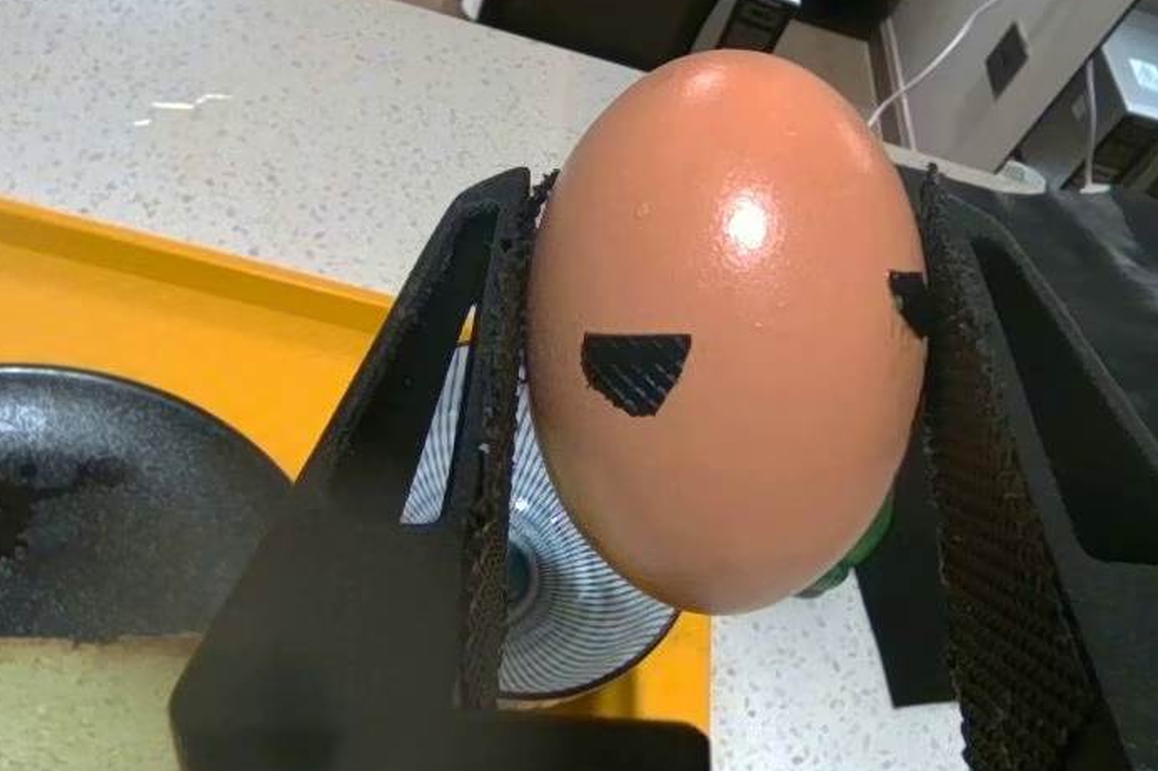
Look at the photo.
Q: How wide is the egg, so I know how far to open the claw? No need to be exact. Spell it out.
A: Thirty-eight millimetres
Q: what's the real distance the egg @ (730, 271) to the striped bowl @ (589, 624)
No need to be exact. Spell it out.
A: Two hundred forty-six millimetres
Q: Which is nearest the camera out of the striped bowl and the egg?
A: The egg
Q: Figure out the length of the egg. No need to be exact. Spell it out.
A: Fifty-seven millimetres
